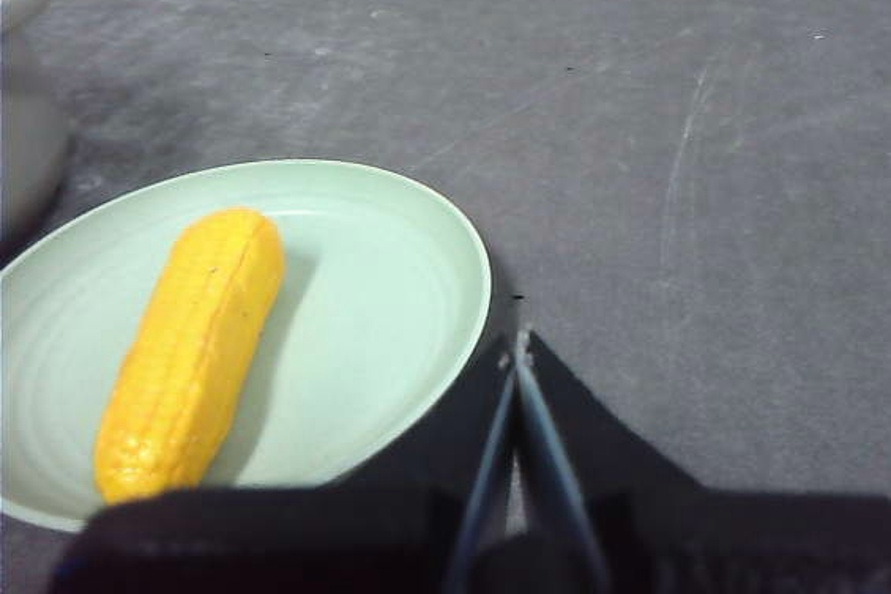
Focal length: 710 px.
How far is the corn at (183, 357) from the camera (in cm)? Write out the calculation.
Real span ≈ 4.0 cm
Endpoints: (134, 340), (245, 380)
Span in pixels = √((245 − 134)² + (380 − 340)²) = 118 px
Distance from the camera = focal length × real span ÷ span in pixels = 710 × 4.0 ÷ 118 = 24.1 cm
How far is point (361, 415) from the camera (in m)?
0.26
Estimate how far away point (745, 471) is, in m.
0.25
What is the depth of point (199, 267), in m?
0.27
